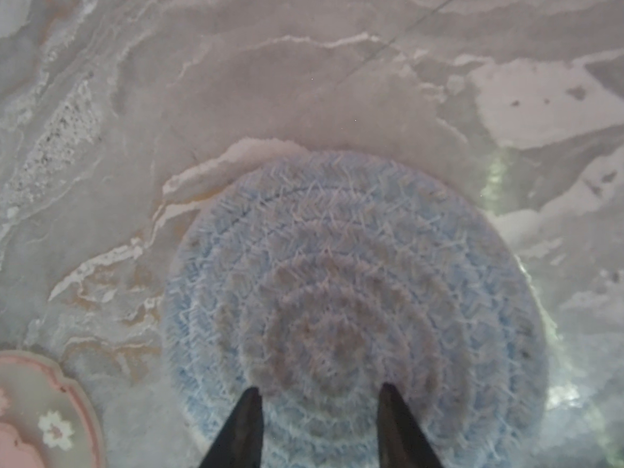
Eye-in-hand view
In the gripper's own frame, the pale blue knitted coaster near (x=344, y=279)'s up/down displacement from the approach line is 25 mm up.
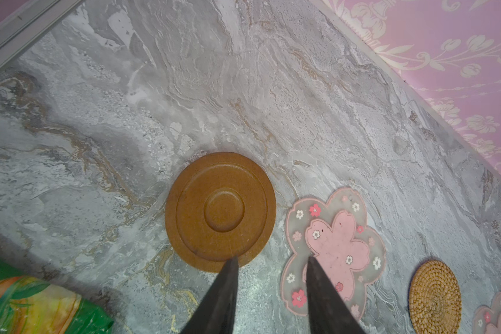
In the gripper's own frame, the rattan coaster near (x=435, y=298)'s up/down displacement from the approach line is 215 mm down.
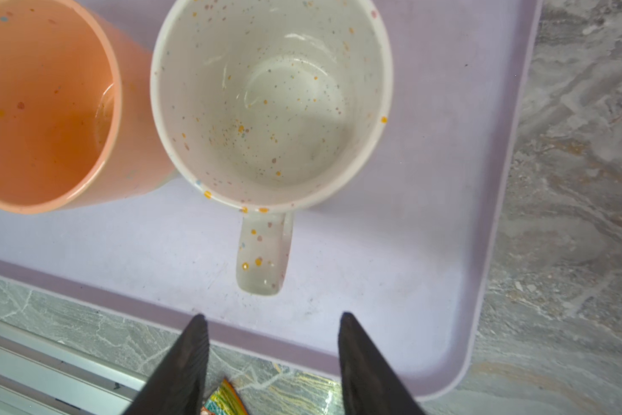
In the gripper's own frame, the peach mug near (x=46, y=128)'s up/down displacement from the approach line is 32 mm up.
